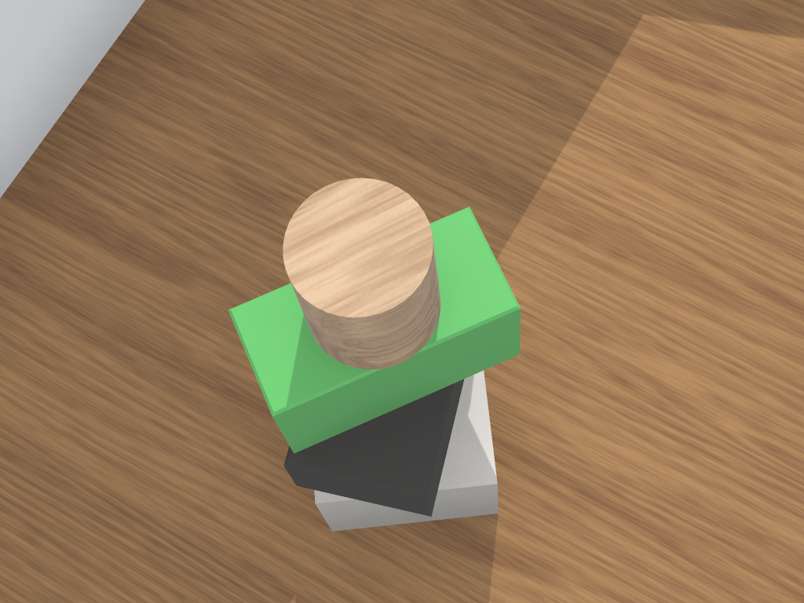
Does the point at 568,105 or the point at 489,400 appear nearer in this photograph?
the point at 489,400

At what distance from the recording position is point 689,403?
401mm

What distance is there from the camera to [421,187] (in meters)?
0.432

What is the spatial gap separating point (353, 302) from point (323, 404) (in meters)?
0.045

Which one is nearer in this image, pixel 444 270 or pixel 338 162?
pixel 444 270

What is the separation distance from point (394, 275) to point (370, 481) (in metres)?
0.076

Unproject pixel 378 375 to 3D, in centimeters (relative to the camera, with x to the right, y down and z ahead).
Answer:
(-0.5, 1.7, 31.4)

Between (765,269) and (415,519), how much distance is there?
0.130 m

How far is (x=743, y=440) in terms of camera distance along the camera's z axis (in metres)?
0.396

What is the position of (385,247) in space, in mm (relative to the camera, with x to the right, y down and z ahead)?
(-3, -11, 283)

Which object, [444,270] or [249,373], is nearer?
[444,270]

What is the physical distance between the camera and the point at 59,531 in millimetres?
401

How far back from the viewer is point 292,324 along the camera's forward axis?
31.5 centimetres

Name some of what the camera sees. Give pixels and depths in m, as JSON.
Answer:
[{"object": "block", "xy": [358, 396], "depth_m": 0.321}]

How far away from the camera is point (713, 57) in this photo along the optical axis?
44.0cm

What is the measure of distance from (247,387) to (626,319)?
0.116m

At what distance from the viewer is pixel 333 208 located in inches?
11.28

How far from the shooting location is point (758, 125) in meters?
0.431
